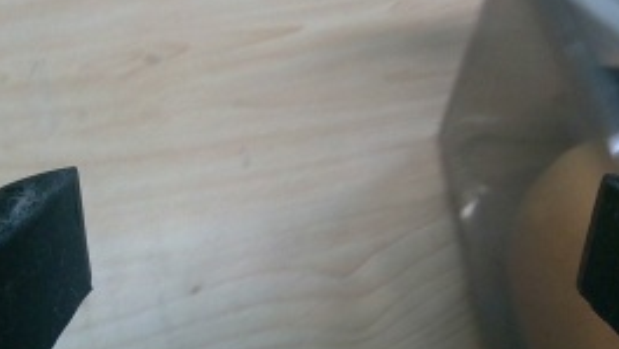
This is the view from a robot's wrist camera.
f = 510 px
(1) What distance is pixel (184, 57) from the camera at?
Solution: 294mm.
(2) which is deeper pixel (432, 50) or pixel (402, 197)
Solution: Pixel (432, 50).
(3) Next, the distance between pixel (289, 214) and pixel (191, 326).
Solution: 69mm.
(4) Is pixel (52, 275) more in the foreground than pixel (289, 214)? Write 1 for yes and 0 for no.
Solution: 1
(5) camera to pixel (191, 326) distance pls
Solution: 210mm.
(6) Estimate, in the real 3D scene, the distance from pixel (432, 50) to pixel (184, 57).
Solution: 152mm.
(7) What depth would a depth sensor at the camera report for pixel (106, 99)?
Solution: 271mm.
